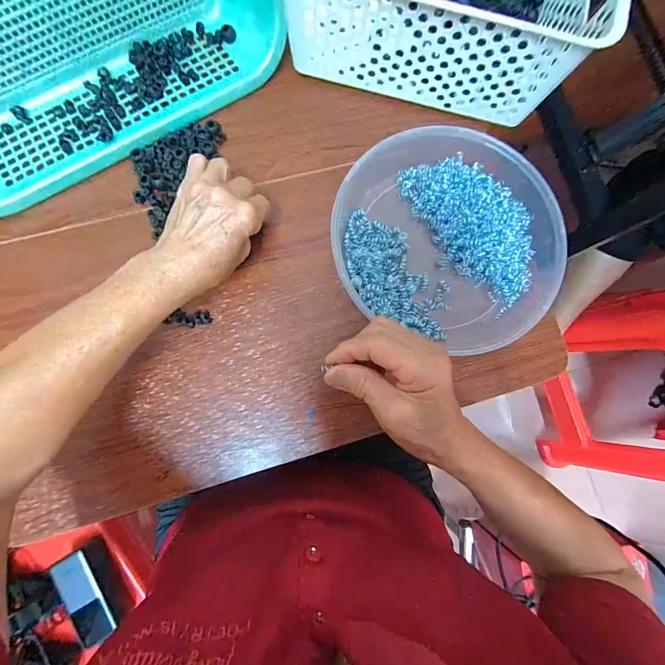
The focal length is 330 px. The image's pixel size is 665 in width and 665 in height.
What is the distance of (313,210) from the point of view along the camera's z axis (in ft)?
1.19

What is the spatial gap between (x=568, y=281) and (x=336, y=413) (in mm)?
634

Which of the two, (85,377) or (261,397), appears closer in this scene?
(85,377)

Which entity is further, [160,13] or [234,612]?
[160,13]

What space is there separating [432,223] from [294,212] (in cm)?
14.9

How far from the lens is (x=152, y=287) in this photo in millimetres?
238

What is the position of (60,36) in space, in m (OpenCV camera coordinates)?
(-0.276, -0.300, 0.334)

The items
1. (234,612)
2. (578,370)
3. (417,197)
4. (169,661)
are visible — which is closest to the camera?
(169,661)

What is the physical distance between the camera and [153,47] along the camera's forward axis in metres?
0.36

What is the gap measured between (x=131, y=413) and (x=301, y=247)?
0.24 metres

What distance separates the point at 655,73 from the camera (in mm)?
364

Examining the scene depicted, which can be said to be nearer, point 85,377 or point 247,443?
point 85,377

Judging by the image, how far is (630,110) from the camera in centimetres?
38.8

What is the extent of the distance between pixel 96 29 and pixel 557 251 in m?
0.52

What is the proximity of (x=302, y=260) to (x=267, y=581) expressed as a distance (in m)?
0.28

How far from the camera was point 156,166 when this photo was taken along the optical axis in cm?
34.5

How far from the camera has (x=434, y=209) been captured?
35.2 centimetres

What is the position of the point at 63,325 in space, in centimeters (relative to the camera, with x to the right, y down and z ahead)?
(-17.8, -0.4, 21.8)

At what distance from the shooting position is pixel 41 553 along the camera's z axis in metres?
0.52

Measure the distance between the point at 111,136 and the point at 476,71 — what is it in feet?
1.24

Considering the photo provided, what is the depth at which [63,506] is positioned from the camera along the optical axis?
304mm

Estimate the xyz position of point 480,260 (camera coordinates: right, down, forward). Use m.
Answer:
(0.153, -0.075, 0.340)

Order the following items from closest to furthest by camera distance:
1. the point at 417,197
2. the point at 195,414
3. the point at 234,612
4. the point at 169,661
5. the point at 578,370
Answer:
the point at 169,661 → the point at 234,612 → the point at 195,414 → the point at 417,197 → the point at 578,370
